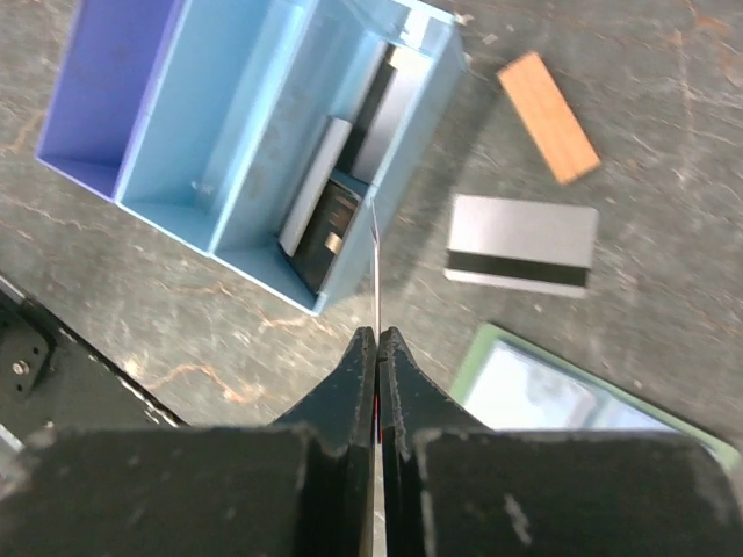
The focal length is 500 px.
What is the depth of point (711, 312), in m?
0.281
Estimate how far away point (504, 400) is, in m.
0.307
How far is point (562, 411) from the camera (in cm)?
29.8
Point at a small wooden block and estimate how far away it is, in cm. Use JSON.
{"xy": [548, 116], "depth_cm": 28.5}
